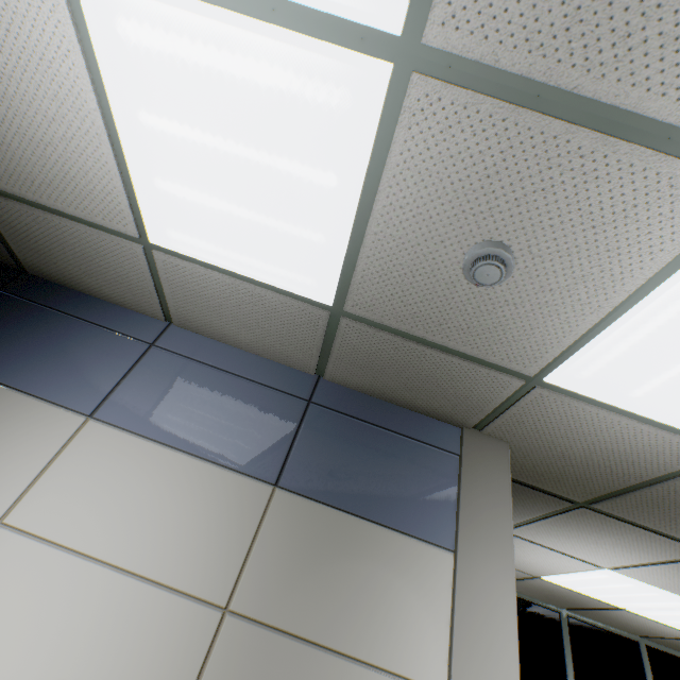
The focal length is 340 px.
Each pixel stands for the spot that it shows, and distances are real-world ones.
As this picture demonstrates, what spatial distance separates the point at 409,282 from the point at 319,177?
532 millimetres

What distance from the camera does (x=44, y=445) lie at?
5.24 ft

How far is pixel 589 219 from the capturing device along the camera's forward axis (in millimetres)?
1048

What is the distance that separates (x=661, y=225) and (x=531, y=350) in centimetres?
62

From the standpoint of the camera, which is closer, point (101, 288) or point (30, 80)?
point (30, 80)

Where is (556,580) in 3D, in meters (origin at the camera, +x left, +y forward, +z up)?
(-2.39, 3.76, -2.66)

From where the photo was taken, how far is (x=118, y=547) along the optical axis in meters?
1.42

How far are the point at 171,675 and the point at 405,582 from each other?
96 centimetres

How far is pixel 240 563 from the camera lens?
1.47m

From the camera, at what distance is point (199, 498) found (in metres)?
1.59

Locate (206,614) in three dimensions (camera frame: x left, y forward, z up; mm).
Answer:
(527, 1345, -1086)

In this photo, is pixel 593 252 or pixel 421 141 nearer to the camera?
pixel 421 141

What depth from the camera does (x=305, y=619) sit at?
1393 mm

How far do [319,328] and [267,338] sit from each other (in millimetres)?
370

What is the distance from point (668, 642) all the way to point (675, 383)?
5443 millimetres

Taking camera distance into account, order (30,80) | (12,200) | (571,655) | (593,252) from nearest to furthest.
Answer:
(593,252) → (30,80) → (12,200) → (571,655)

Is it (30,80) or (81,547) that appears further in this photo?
(81,547)

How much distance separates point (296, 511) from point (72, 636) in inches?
35.4

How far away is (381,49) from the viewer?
902 mm

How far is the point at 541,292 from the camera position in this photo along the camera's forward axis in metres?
1.27

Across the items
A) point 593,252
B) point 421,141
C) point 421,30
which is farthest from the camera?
point 593,252

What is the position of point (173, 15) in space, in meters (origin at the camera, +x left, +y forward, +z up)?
(0.47, 0.96, 0.92)

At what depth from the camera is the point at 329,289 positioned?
5.11 feet
